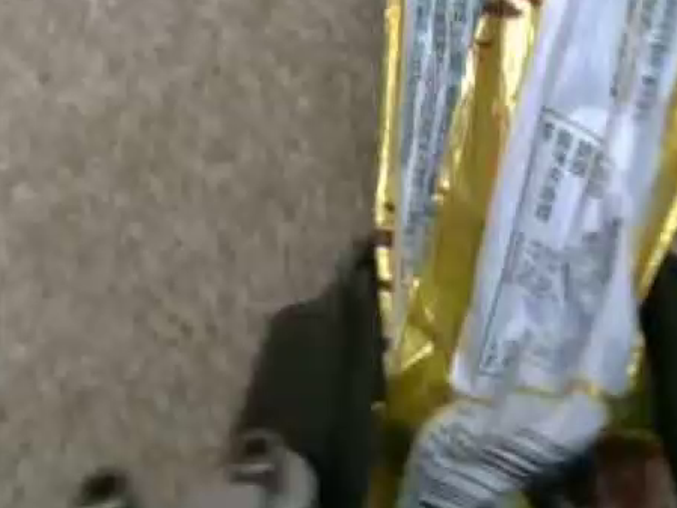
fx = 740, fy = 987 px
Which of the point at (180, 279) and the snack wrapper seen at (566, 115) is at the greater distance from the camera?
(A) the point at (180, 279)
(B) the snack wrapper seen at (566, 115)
A

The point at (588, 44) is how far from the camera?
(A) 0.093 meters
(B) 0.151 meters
A

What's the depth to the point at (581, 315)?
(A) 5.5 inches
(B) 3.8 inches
B

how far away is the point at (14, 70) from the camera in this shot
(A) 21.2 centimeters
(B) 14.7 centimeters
B

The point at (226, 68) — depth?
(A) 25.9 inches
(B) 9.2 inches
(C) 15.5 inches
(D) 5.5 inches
D

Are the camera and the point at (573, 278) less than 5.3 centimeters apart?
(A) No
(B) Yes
A

